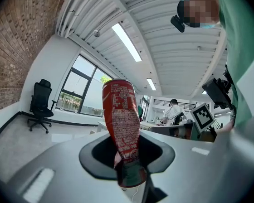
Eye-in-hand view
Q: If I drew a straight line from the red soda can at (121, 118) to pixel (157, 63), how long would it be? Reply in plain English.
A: The segment joining the red soda can at (121, 118) and pixel (157, 63) has a length of 2.68 meters.
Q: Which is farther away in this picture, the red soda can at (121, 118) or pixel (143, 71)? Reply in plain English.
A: Given the red soda can at (121, 118) and pixel (143, 71), the farther one from the lens is pixel (143, 71).
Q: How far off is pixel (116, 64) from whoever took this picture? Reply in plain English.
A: The depth of pixel (116, 64) is 2.82 meters.
